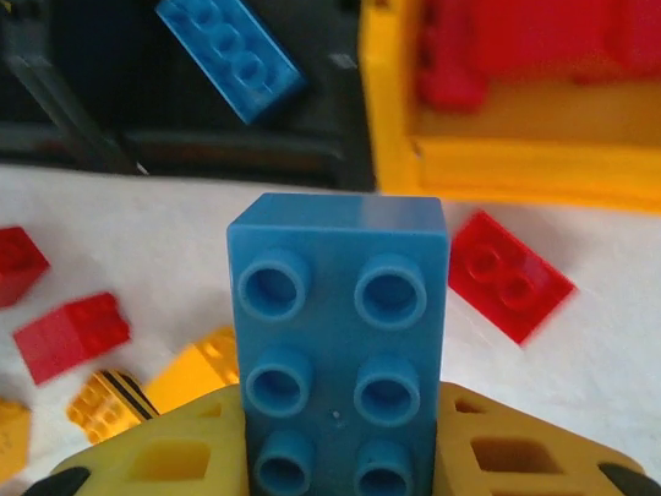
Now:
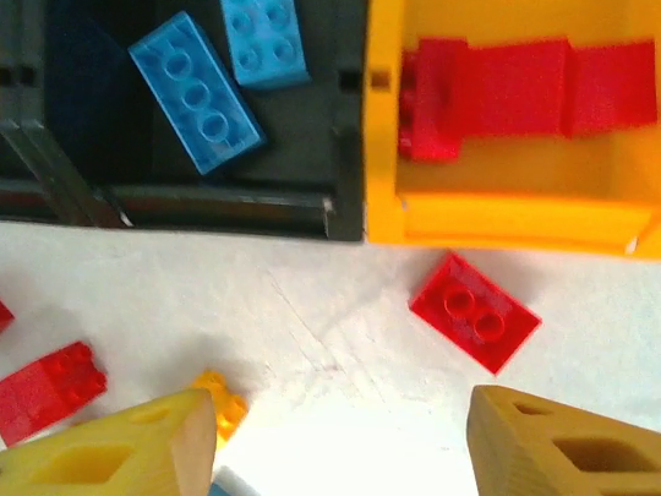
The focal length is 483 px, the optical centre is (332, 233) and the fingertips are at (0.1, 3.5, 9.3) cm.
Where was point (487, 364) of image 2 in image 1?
[515, 336]
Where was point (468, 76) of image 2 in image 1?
[495, 0]
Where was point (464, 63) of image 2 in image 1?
out of view
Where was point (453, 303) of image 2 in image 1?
[477, 267]
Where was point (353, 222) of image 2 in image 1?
[363, 170]
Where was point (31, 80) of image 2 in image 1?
[36, 14]
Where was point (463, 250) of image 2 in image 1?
[490, 207]
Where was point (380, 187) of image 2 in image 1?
[388, 129]
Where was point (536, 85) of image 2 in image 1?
[571, 1]
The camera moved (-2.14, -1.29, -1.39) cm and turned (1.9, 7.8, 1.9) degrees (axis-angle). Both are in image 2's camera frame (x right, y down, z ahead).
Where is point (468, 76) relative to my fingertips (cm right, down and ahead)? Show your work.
Match in image 1: (495, 0)
Lens distortion: small
Without the rotation = (495, 0) rotated by (-1.9, -7.8, -1.9) degrees = (416, 23)
Shift in y = 23 - 76 = -53 px
Pixels from centre = 23 - 233 = -210 px
Depth = (focal length * move down - pixels from centre * move ahead) / shift = (483 * (-1.29) - (-210) * (-1.39)) / (-53) = (-623.07 - 291.9) / (-53) = -914.97 / (-53) = 17.3 cm
Right of the camera = (x - centre x) * depth / focal length = (468 - 332) * 17.3 / 483 = 4.9 cm
Down from the camera = (y - centre y) * depth / focal length = (76 - 233) * 17.3 / 483 = -5.6 cm
From the fingertips = (right, down, depth) - fingertips = (4.9, -5.6, 17.3) - (0.1, 3.5, 9.3) = (4.8, -9.1, 8.0) cm
Is that point where the fingertips would close? no
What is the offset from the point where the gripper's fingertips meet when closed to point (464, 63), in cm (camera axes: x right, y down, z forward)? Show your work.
Match in image 1: out of view, so can't triangulate
Estimated depth: about 17.3 cm
Right of the camera = (x - centre x) * depth / focal length = (464 - 332) * 17.3 / 483 = 4.7 cm
Down from the camera = (y - centre y) * depth / focal length = (63 - 233) * 17.3 / 483 = -6.1 cm
From the fingertips = (right, down, depth) - fingertips = (4.7, -6.1, 17.3) - (0.1, 3.5, 9.3) = (4.6, -9.6, 8.0) cm
Is that point where the fingertips would close? no
